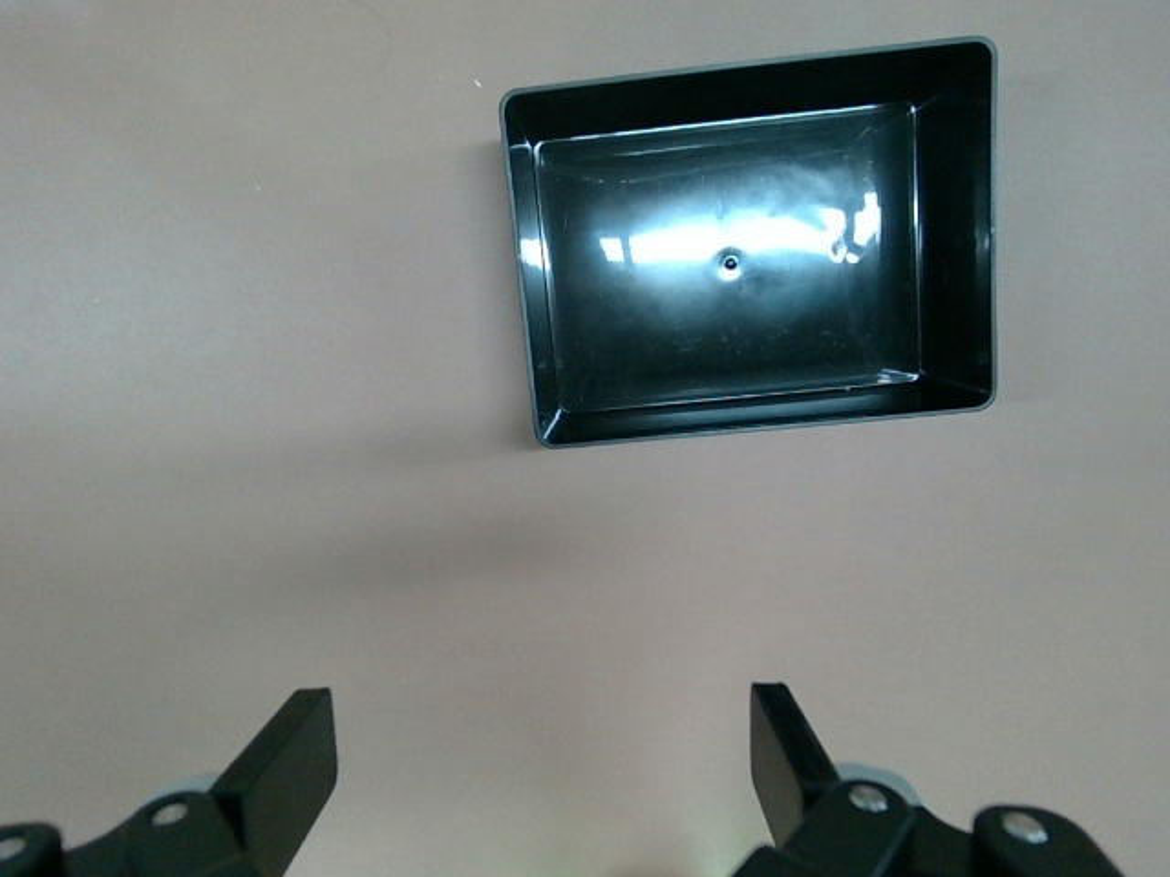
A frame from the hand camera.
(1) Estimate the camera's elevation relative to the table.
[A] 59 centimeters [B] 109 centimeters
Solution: [A]
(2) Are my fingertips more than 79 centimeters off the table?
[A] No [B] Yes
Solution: [A]
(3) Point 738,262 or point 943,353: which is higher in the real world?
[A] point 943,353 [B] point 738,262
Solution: [A]
